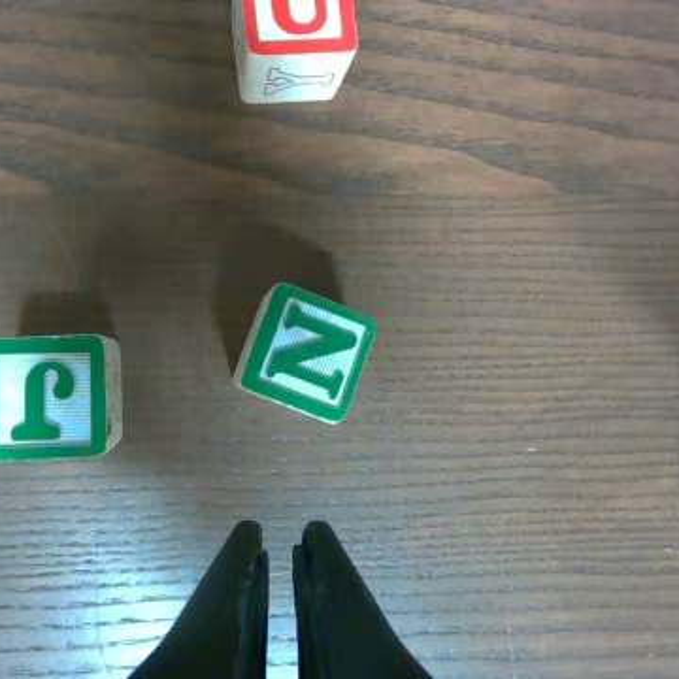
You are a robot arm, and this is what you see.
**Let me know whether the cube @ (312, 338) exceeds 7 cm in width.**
No

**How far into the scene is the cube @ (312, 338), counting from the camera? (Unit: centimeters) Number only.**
15.8

